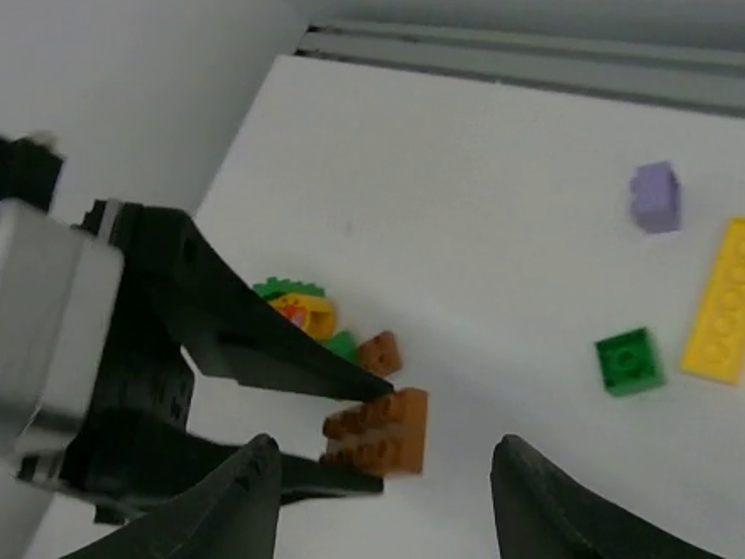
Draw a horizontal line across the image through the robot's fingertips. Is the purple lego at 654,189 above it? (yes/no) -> yes
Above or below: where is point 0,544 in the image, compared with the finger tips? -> below
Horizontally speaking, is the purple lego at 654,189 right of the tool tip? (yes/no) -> yes
